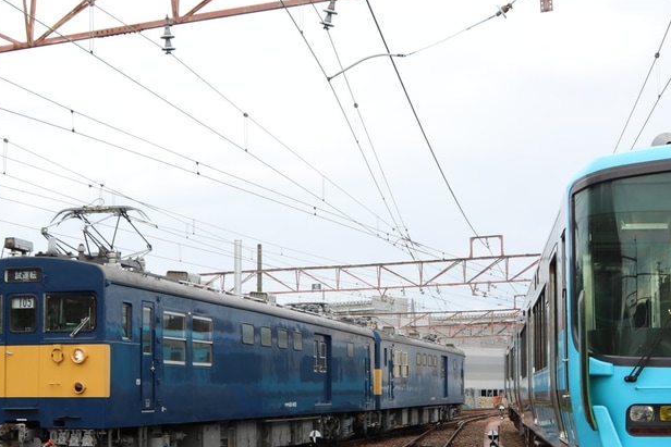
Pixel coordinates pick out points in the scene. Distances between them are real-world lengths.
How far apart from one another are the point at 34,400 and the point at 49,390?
0.86 ft

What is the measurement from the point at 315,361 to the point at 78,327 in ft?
29.0

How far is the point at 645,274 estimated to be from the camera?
251 inches

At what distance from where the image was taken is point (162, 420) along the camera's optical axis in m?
13.6

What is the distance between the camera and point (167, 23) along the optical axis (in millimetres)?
10361

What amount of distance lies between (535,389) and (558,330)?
459 cm

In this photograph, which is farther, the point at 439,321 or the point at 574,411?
the point at 439,321

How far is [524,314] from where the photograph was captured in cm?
1671

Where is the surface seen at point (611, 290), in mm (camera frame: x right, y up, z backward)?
(1773, -437, -6405)

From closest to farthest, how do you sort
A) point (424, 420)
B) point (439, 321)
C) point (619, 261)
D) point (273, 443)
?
1. point (619, 261)
2. point (273, 443)
3. point (424, 420)
4. point (439, 321)

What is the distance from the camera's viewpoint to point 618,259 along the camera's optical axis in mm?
6444

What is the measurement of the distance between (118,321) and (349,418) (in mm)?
13181

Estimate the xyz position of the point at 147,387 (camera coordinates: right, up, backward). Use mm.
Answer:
(-2508, -2198, -13216)

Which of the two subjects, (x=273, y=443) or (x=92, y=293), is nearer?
(x=92, y=293)

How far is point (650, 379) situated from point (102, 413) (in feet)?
25.7

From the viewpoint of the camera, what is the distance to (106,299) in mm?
12396

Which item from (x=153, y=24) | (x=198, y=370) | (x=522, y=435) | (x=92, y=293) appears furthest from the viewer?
(x=522, y=435)

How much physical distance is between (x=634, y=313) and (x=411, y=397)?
24571 mm

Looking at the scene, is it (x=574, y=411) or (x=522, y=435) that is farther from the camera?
(x=522, y=435)

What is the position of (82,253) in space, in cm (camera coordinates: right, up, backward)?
(-338, -41, -1334)

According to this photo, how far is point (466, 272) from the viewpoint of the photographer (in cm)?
3294

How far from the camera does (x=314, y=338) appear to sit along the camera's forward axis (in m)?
20.8

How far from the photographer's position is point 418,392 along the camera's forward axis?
3163 cm
